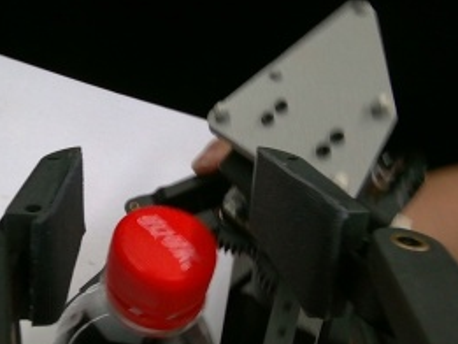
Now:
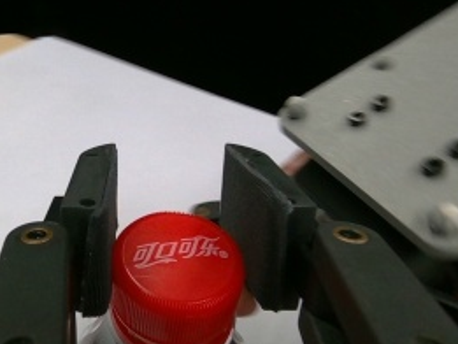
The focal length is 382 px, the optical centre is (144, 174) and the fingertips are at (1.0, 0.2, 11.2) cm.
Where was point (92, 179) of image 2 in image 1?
[45, 184]
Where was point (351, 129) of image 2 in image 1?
[263, 126]
